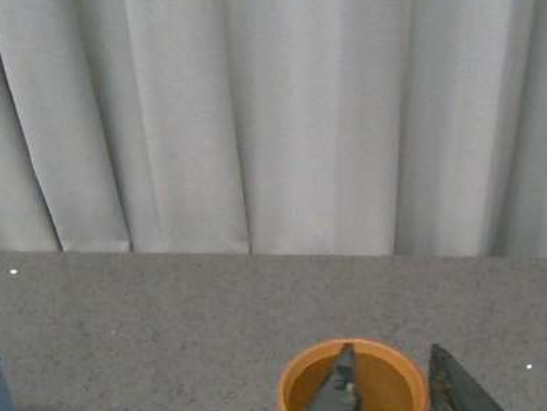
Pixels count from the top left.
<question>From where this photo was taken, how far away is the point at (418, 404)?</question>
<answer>Estimated at 290 mm.</answer>
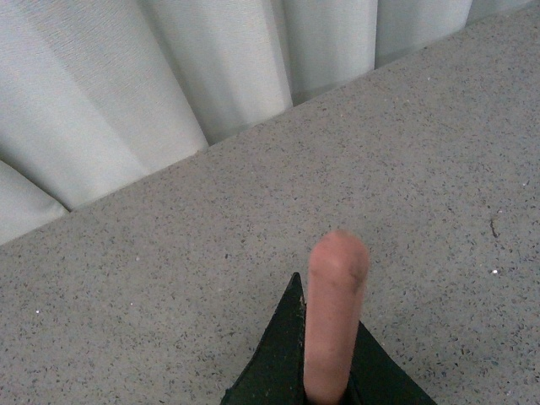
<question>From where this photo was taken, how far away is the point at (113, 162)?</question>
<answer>Estimated at 336 mm.</answer>
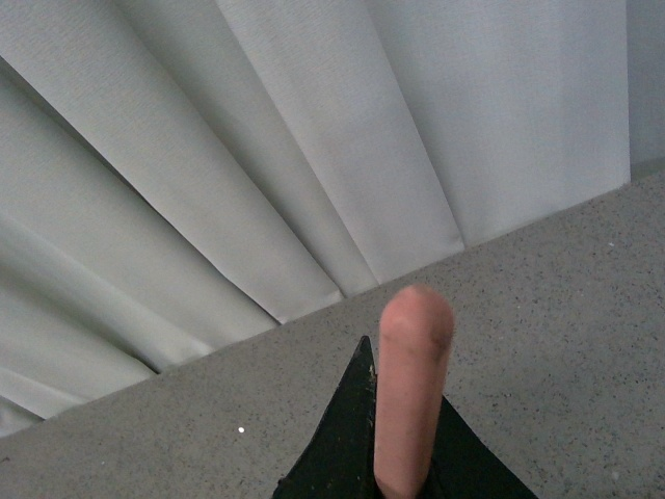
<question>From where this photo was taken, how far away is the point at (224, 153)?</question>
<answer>Estimated at 323 mm.</answer>
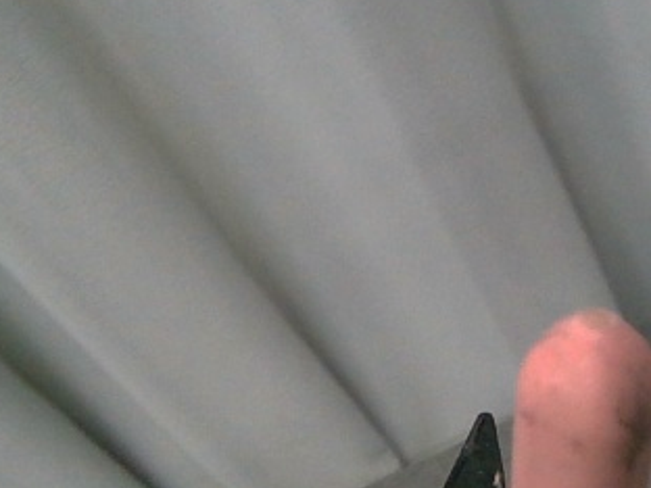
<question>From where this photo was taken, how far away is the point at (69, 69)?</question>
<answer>Estimated at 376 mm.</answer>
